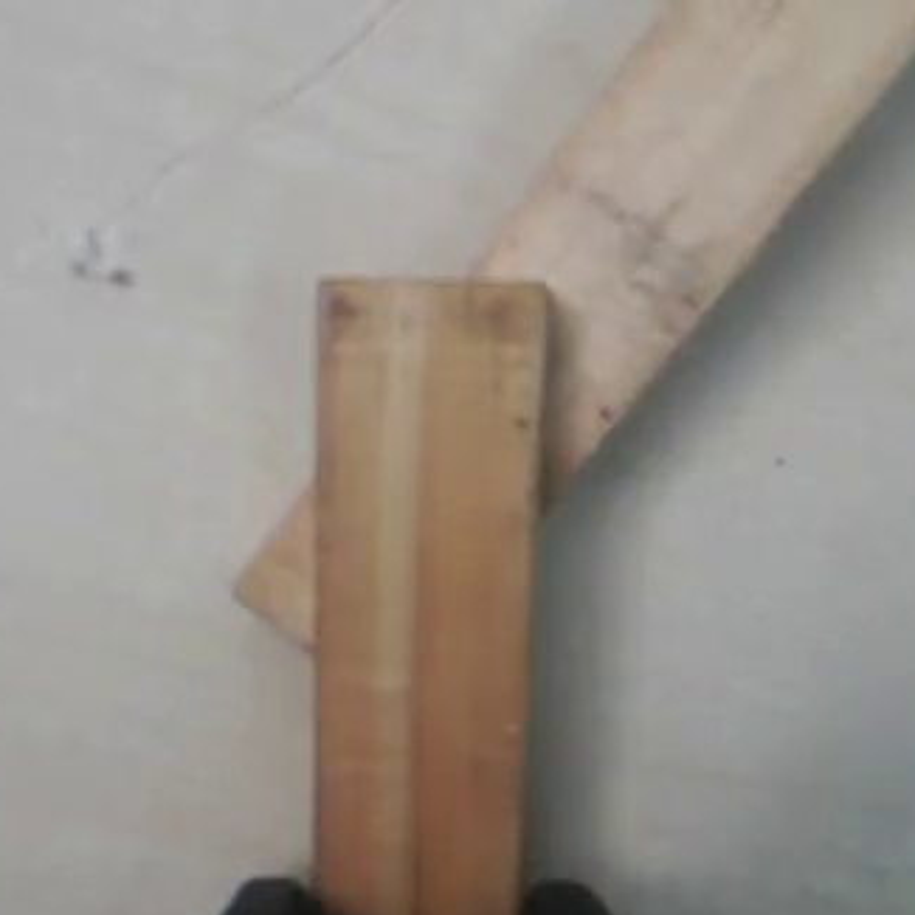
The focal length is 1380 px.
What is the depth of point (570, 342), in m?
0.112
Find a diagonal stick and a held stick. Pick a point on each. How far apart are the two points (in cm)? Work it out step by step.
Diagonal stick: at (724, 144), depth ≈ 10.9 cm
Held stick: at (429, 648), depth ≈ 10.8 cm
Offset in the image plane ≈ 4.6 cm
Depth offset = 10.9 - 10.8 = 0.1 cm
Distance = sqrt(offset in the image plane^2 + depth offset^2) = sqrt(4.6^2 + 0.1^2) = 4.6 cm
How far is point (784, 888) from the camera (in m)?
0.133
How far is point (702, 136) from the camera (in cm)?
10.9
